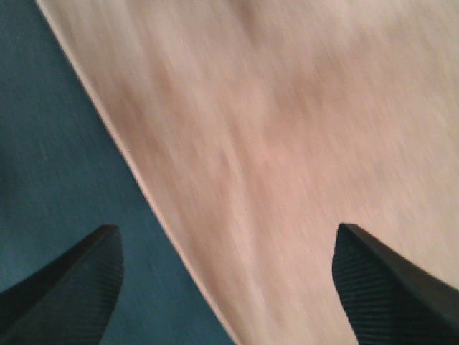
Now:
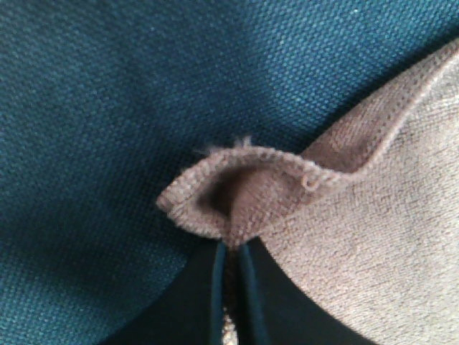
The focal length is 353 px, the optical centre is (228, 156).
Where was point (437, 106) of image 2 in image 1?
out of view
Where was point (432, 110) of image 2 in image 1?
out of view
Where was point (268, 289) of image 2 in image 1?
on the gripper
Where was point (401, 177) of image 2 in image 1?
out of view
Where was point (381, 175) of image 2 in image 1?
out of view
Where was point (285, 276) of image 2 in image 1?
on the gripper
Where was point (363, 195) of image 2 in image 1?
out of view
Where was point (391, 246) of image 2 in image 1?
out of view
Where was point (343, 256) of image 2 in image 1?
out of view
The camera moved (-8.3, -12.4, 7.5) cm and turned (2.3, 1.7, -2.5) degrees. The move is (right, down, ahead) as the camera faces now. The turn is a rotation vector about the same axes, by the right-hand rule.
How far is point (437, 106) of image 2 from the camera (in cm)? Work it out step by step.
In image 1: out of view, so can't triangulate
Estimated depth ≈ 11.8 cm
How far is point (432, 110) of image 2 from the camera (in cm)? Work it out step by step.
In image 1: out of view, so can't triangulate
Estimated depth ≈ 11.8 cm
